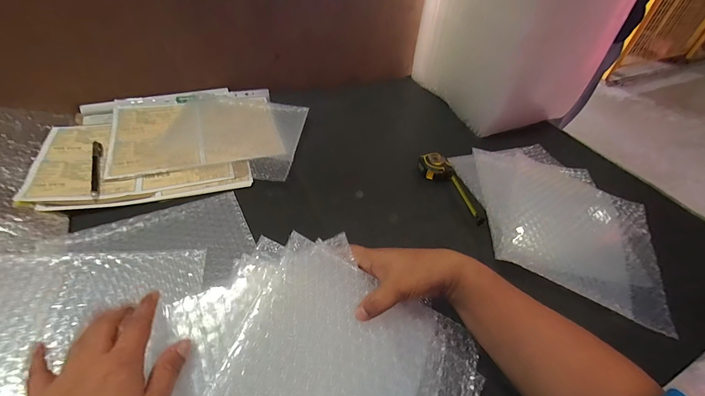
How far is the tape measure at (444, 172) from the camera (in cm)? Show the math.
Edges: (429, 152), (477, 225)
Physical span across the view ≈ 15.2 cm
Apparent span = √((477 - 429)² + (225 - 152)²) = 87 px
Focal length ≈ 320 px
Distance from the camera = focal length × physical span / apparent span = 320 × 15.2 / 87 = 55.9 cm
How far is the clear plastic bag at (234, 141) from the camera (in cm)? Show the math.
Edges: (169, 126), (297, 146)
Physical span across the view ≈ 25.2 cm
Apparent span = √((297 - 169)² + (146 - 126)²) = 130 px
Distance from the camera = focal length × physical span / apparent span = 320 × 25.2 / 130 = 62.0 cm
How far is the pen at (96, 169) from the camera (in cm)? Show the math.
Edges: (98, 141), (95, 196)
Physical span across the view ≈ 9.2 cm
Apparent span = √((98 - 95)² + (196 - 141)²) = 55 px
Distance from the camera = focal length × physical span / apparent span = 320 × 9.2 / 55 = 53.5 cm
